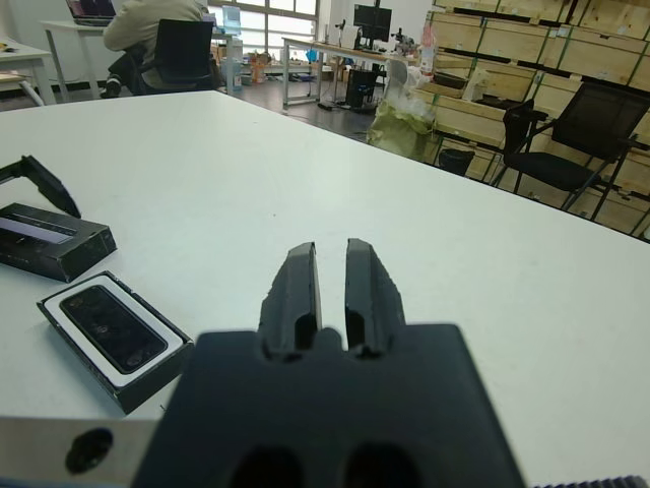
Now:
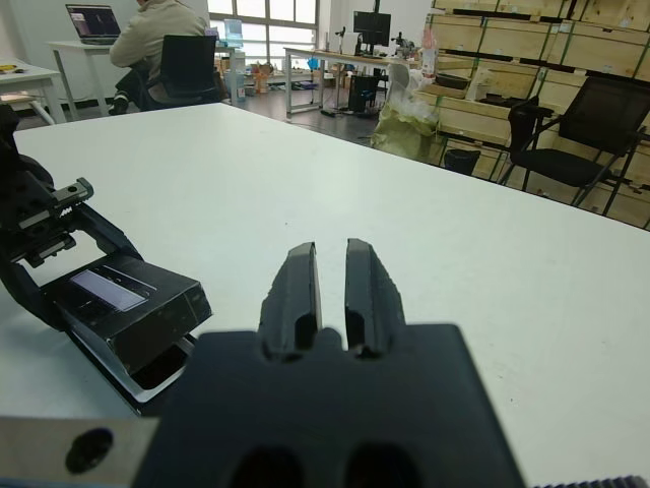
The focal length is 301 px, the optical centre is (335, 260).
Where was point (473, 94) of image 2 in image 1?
[470, 94]
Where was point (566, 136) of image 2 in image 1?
[559, 140]
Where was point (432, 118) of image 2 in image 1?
[428, 116]
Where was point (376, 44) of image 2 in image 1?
[375, 39]
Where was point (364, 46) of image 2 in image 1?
[363, 40]
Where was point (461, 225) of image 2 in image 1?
[450, 224]
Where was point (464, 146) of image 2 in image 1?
[459, 146]
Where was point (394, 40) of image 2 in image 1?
[394, 35]
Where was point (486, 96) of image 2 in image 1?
[483, 96]
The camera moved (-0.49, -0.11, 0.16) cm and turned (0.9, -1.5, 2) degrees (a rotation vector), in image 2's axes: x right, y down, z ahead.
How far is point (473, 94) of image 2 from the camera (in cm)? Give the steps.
Same point in image 1: (470, 94)
Lens distortion: small
With the camera's turn undone = (470, 94) rotated by (-0.9, 1.5, -2) degrees = (473, 93)
Disparity in y = 93 − 94 = -1 px, too small to triangulate
Depth ≈ 232.4 cm
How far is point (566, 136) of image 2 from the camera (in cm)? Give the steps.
Same point in image 1: (559, 140)
Lens distortion: small
With the camera's turn undone = (559, 140) rotated by (-0.9, 1.5, -2) degrees = (566, 135)
Disparity in y = 135 − 136 = -1 px, too small to triangulate
Depth ≈ 185.4 cm
